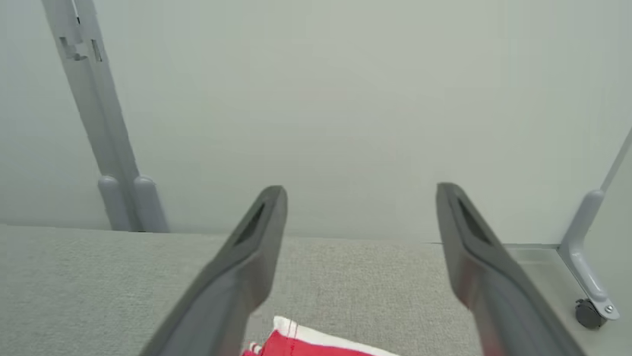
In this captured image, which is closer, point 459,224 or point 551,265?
point 459,224

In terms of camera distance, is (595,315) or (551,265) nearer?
(595,315)

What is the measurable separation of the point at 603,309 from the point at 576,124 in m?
0.408

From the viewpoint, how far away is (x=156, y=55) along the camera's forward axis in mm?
635

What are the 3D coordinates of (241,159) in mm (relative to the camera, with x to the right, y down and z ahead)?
(-139, -36, 741)

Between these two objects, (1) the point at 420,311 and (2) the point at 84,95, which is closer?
(1) the point at 420,311

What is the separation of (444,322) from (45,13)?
2.385 ft

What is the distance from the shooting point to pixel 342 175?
29.64 inches

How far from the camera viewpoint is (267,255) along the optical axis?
3.66 inches

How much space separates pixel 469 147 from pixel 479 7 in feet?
0.850

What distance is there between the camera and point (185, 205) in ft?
2.659

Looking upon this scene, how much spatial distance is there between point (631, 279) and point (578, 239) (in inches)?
6.42

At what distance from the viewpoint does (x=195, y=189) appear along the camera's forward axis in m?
0.786

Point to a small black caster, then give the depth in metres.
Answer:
[590, 313], 0.768 metres

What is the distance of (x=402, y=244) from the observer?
474 mm

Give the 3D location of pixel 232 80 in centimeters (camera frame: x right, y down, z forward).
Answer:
(-13.9, -16.7, 65.2)

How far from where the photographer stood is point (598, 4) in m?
0.554

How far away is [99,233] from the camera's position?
0.467m
